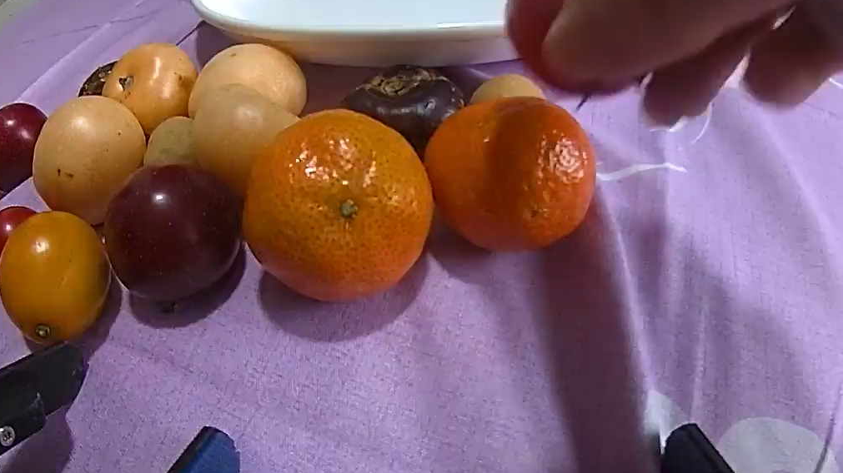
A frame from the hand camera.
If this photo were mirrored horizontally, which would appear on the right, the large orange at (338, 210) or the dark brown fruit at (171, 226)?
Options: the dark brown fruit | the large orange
the dark brown fruit
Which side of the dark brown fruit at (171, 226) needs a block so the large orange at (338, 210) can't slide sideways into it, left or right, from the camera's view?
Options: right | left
right
